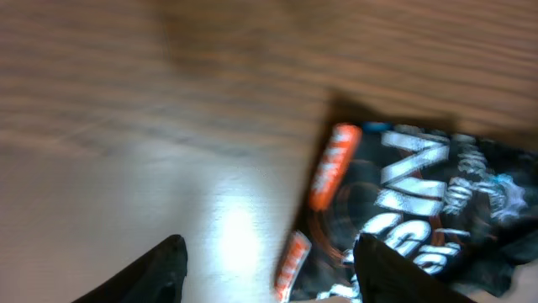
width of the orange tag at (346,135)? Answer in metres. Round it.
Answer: 0.02 m.
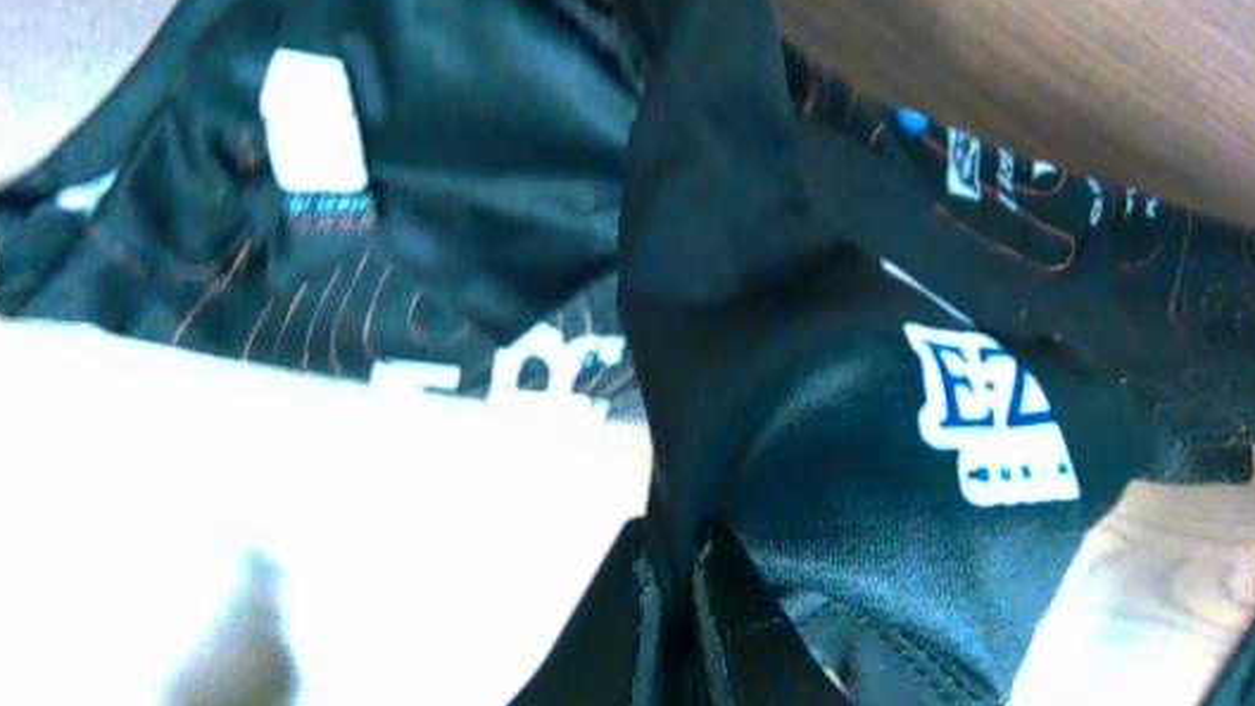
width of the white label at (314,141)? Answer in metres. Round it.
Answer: 0.03 m.
